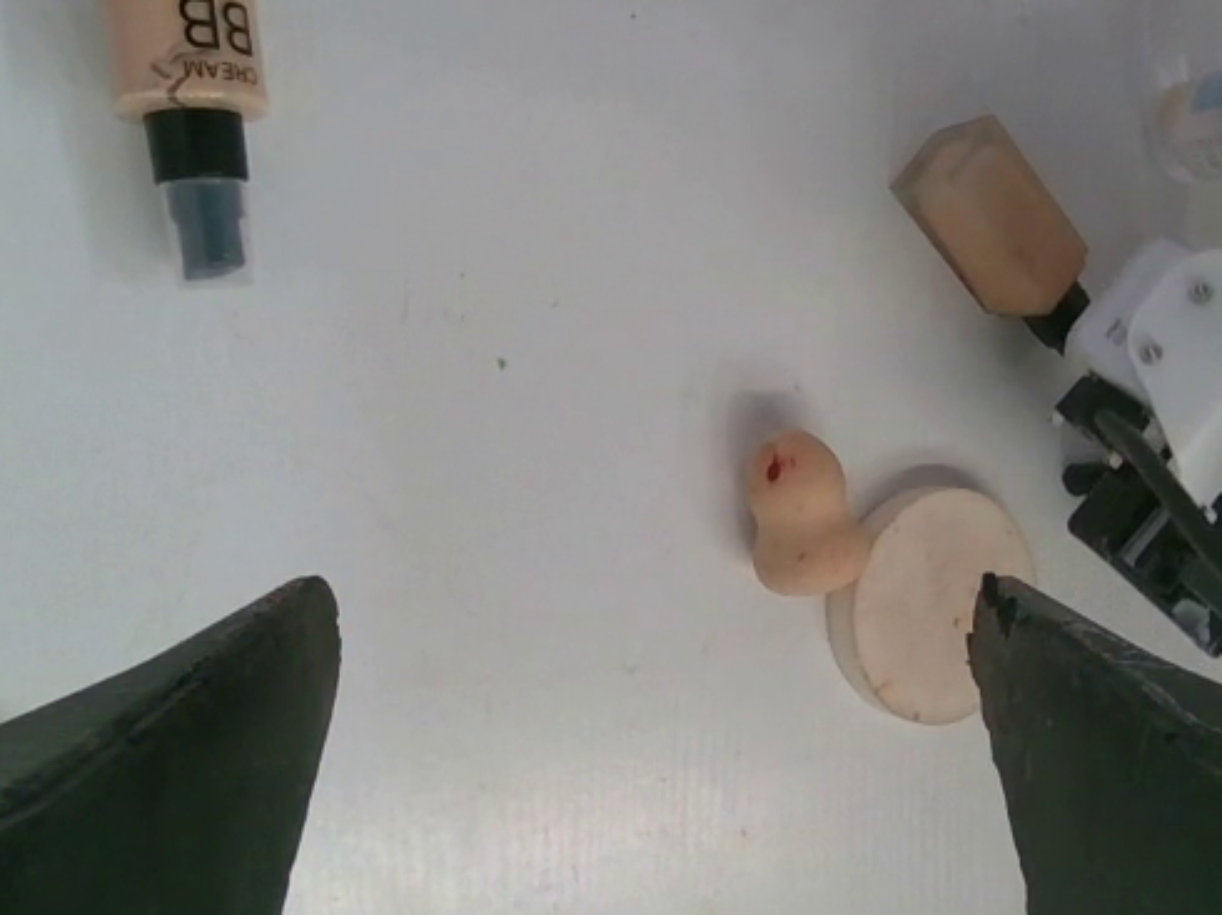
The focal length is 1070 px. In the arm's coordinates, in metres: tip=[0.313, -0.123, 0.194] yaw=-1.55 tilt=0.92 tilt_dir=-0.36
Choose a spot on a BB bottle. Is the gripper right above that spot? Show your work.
BB bottle: at (180, 46)
Going straight down, the gripper lands at: (387, 505)
Error right in the image ≈ -0.054 m
Error up in the image ≈ 0.114 m
Image right, in the arm's axes = (cos(yaw), sin(yaw)) = (cos(-1.55), sin(-1.55)) = (0.021, -1.000)
Image up, in the arm's axes = (-sin(yaw), cos(yaw)) = (1.000, 0.021)
Move = error right · image right + error up · image up = -0.054 · (0.021, -1.000) + 0.114 · (1.000, 0.021) = (0.113, 0.056) m
Goal = tip + move = (0.313, -0.123) + (0.113, 0.056) = (0.426, -0.067) m
Length of the move = √(0.113² + 0.056²) = 0.126 m
Lined up (within 0.02 m)? 0.126 ≥ 0.02, so no
